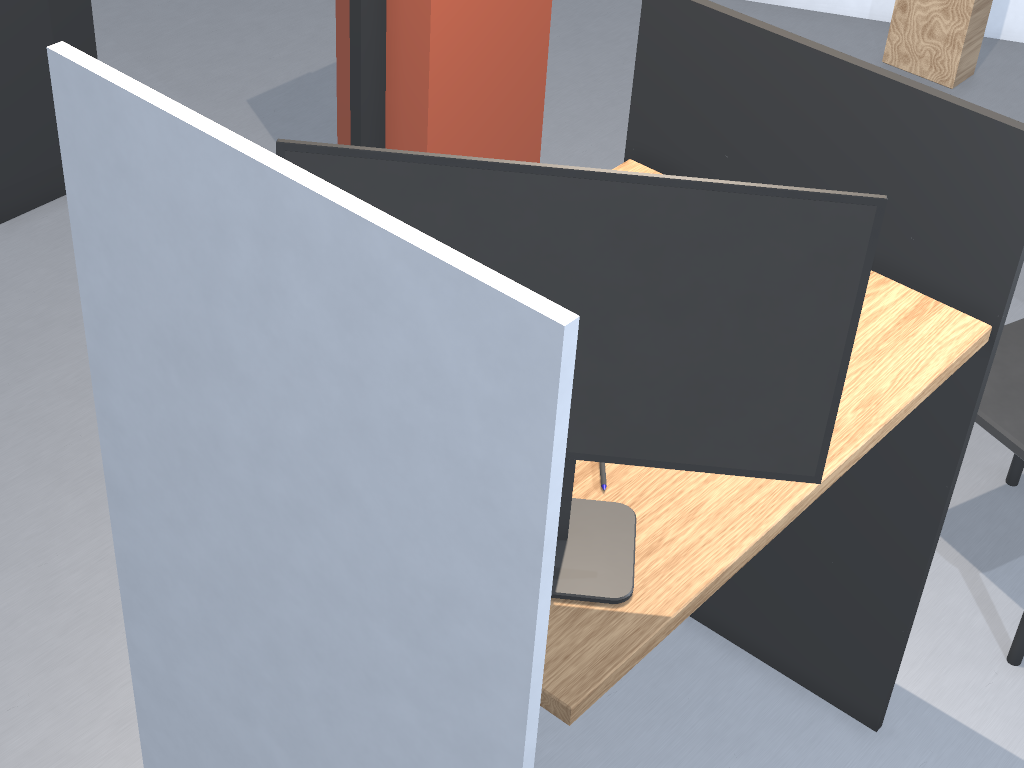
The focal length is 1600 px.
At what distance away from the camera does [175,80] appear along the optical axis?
15.441ft

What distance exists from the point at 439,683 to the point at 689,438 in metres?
0.39

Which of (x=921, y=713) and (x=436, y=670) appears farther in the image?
(x=921, y=713)

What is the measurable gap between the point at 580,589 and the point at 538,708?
0.827 feet

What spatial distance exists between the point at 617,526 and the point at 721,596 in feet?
3.70

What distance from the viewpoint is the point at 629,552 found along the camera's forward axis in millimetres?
1926

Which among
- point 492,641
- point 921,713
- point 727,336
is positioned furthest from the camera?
point 921,713

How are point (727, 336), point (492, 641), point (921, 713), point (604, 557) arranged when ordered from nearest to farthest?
point (492, 641), point (727, 336), point (604, 557), point (921, 713)

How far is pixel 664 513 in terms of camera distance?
6.556ft

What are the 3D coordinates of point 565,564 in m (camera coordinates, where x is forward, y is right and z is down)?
(1.903, 0.064, 0.215)

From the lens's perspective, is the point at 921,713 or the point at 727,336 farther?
the point at 921,713

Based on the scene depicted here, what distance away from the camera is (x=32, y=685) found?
2.89 metres

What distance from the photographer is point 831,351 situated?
5.636ft

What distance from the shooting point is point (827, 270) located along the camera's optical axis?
1.66 m

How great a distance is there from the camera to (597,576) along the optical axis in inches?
74.44

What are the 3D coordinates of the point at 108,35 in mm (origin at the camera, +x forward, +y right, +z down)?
(4907, -1237, -1069)

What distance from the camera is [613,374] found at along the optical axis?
1762mm

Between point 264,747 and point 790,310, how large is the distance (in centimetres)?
91.2

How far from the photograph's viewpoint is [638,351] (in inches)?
68.50

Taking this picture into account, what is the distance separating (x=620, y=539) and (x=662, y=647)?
3.818 ft

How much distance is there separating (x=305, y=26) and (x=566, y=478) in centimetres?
346.3

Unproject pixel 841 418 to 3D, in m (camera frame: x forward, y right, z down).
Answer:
(2.168, 0.446, 0.047)
